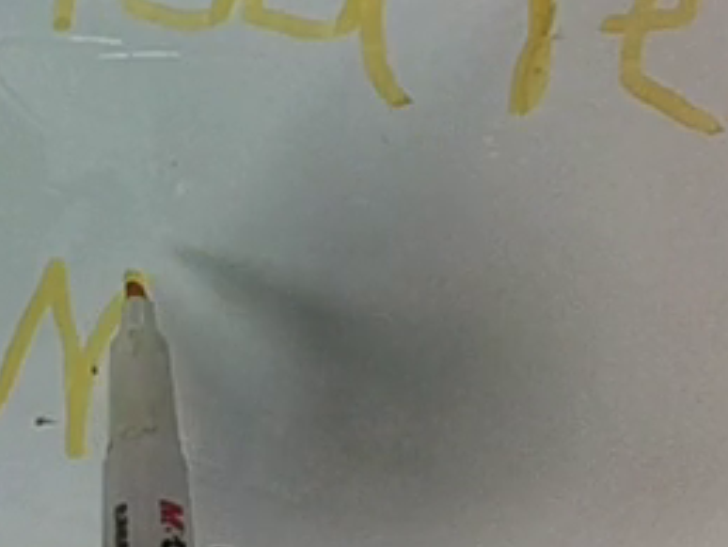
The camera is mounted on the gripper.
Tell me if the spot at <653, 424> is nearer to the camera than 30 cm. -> Yes.
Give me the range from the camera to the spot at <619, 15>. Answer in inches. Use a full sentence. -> The z-distance from the camera to the spot at <619, 15> is 5.4 in.
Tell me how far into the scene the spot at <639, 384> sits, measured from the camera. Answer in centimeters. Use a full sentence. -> Along the camera's viewing axis, the spot at <639, 384> is 16.4 cm out.
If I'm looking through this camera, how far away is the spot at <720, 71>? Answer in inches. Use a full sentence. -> The distance from the camera to the spot at <720, 71> is 5.6 in.
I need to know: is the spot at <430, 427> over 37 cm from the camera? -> No.
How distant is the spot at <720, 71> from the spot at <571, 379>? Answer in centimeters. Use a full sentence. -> Going straight from the spot at <571, 379> to the spot at <720, 71> covers 5.5 cm.
